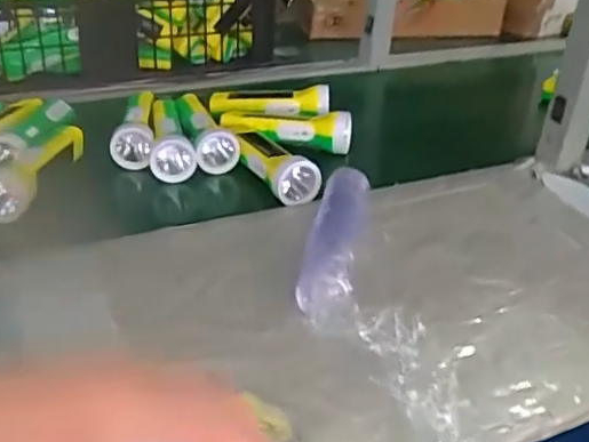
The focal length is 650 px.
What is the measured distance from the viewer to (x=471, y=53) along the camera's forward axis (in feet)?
4.27

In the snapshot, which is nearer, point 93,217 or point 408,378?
point 408,378

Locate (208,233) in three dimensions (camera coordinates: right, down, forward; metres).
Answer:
(-0.086, 0.013, 0.644)

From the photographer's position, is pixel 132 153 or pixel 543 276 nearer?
pixel 543 276

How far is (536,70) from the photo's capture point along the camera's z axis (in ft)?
4.34

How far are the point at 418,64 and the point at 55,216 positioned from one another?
2.363 ft

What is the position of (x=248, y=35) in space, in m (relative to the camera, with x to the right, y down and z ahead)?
(-0.077, -0.312, 1.091)

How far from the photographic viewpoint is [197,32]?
103.6 cm

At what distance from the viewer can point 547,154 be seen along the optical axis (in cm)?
80.5

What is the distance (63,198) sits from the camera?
805mm

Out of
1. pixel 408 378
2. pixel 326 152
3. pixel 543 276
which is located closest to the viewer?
pixel 408 378

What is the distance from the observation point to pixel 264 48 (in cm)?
113.4

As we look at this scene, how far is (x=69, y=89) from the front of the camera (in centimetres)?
95.7

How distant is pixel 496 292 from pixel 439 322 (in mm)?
78

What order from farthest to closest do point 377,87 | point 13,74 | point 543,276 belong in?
point 377,87
point 13,74
point 543,276

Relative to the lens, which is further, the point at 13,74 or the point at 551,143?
the point at 13,74

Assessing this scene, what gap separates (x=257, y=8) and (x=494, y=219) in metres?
0.59

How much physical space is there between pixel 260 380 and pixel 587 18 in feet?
1.82

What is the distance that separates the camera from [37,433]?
238 millimetres

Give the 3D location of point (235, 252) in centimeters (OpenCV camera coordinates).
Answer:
(-5.7, 3.0, 61.6)

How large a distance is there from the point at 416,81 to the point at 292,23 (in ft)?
0.96

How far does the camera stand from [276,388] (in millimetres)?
481

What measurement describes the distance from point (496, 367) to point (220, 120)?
468mm
